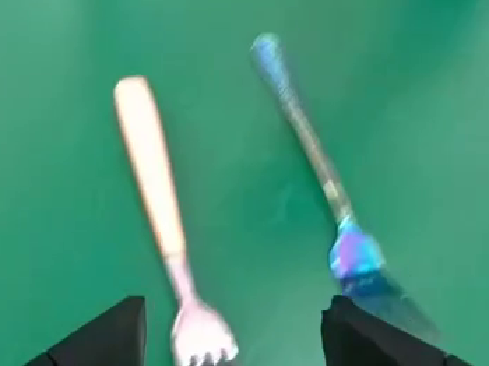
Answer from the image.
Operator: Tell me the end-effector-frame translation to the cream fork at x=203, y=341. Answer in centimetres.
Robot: left: 0.5 cm / down: 6.4 cm / forward: 8.7 cm
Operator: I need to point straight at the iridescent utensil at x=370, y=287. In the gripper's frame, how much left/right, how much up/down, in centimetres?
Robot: right: 8.4 cm / down: 5.1 cm
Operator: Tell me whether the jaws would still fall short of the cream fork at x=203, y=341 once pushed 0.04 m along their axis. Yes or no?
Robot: yes
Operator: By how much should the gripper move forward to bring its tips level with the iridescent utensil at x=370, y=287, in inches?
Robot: roughly 4.7 in
